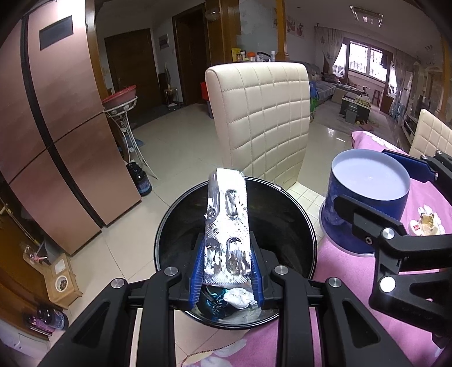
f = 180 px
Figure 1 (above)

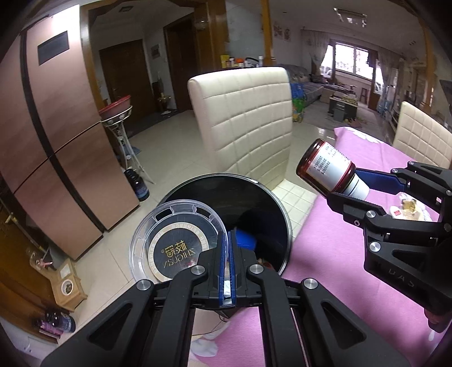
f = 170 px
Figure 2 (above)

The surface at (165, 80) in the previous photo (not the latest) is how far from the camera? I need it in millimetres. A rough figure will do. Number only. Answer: 3209
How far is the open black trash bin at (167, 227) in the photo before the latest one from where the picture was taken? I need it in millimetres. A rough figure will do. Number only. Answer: 242
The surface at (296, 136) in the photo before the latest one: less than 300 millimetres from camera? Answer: nope
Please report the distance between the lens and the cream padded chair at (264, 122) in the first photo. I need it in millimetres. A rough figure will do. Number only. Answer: 427
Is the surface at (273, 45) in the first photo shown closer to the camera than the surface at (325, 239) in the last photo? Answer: nope
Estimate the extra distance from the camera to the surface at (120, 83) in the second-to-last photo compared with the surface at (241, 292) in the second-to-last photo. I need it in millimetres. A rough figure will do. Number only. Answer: 2434
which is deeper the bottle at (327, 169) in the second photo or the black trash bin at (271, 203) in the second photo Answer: black trash bin
